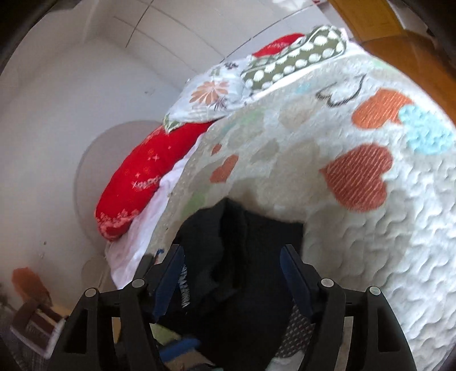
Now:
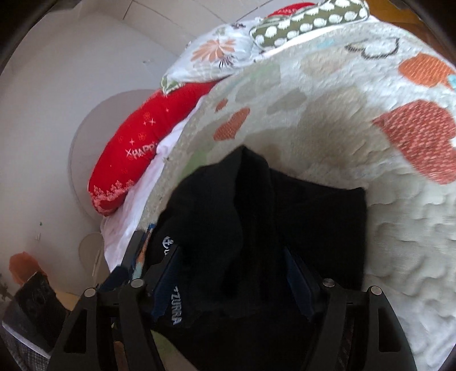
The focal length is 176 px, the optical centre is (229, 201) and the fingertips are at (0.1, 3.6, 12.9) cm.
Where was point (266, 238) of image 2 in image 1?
[240, 253]
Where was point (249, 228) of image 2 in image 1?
[230, 248]
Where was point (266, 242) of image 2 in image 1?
[240, 256]
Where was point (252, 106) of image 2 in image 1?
[240, 153]
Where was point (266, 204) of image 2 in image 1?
[240, 234]
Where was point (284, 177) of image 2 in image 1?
[255, 217]
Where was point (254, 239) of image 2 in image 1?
[232, 254]
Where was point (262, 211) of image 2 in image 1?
[238, 238]
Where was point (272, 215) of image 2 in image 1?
[243, 241]
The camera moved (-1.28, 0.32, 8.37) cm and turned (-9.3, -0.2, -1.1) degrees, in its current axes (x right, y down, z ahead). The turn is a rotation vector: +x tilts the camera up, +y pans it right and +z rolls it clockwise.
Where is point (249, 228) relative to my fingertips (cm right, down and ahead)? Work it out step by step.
Same point in image 1: (230, 248)
Lens distortion: small
Corrected for the turn = (230, 248) rotated by (9.3, 0.2, 1.1) degrees = (230, 218)
Parallax in x = 230 - 249 = -19 px
Pixels from centre = 230 - 229 = 1 px
Depth = (focal length * move right - pixels from centre * move ahead) / parallax = (176 * (-1.28) - 1 * 8.37) / (-19) = (-225.28 - 8.37) / (-19) = -233.65 / (-19) = 12.3 cm
Right of the camera = (x - centre x) * depth / focal length = (249 - 229) * 12.3 / 176 = 1.4 cm
Down from the camera = (y - centre y) * depth / focal length = (228 - 201) * 12.3 / 176 = 1.9 cm
From the fingertips = (right, down, depth) - fingertips = (1.4, 1.9, 12.3) - (0.1, 3.6, 12.9) = (1.3, -1.7, -0.6) cm
Is that point where the fingertips would close? no
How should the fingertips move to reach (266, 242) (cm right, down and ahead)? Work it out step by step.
Same point in image 1: (240, 256)
Lens distortion: small
Corrected for the turn = (240, 256) rotated by (9.3, 0.2, 1.1) degrees = (239, 226)
Parallax in x = 239 - 266 = -27 px
Pixels from centre = 239 - 229 = 10 px
Depth = (focal length * move right - pixels from centre * move ahead) / parallax = (176 * (-1.28) - 10 * 8.37) / (-27) = (-225.28 - 83.7) / (-27) = -308.98 / (-27) = 11.4 cm
Right of the camera = (x - centre x) * depth / focal length = (266 - 229) * 11.4 / 176 = 2.4 cm
Down from the camera = (y - centre y) * depth / focal length = (242 - 201) * 11.4 / 176 = 2.7 cm
From the fingertips = (right, down, depth) - fingertips = (2.4, 2.7, 11.4) - (0.1, 3.6, 12.9) = (2.3, -0.9, -1.5) cm
Is that point where the fingertips would close? maybe
